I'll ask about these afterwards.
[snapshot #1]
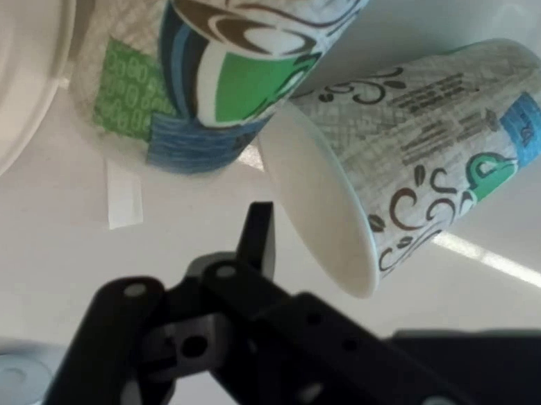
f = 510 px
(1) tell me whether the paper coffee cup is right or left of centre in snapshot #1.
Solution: Right.
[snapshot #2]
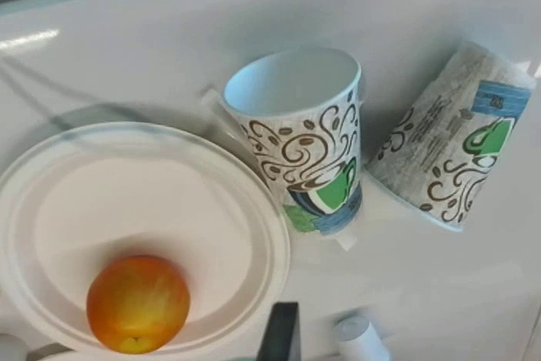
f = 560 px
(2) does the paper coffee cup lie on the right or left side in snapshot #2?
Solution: Right.
